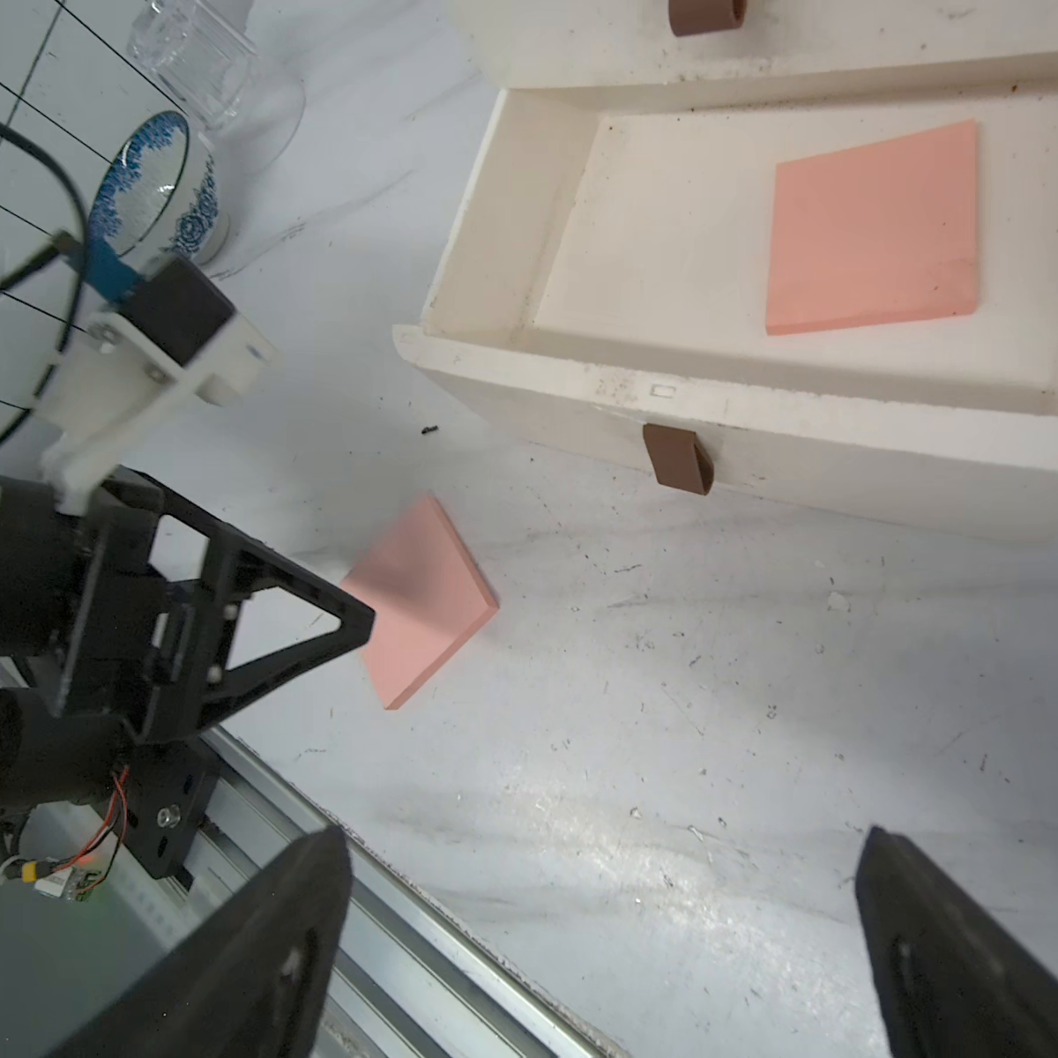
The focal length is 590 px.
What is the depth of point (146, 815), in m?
0.350
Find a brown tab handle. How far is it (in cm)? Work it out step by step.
Pixel: (680, 460)
Endpoints: (648, 453), (712, 466)
Size in the image = √((712 - 648)² + (466 - 453)²) = 65 px
True size ≈ 2.5 cm
Distance from the camera = focal length × true size / size in the image = 590 × 2.5 / 65 = 22.7 cm
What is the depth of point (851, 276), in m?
0.252
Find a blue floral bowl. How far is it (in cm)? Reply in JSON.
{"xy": [180, 222], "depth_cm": 43.7}
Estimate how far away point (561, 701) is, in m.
0.272
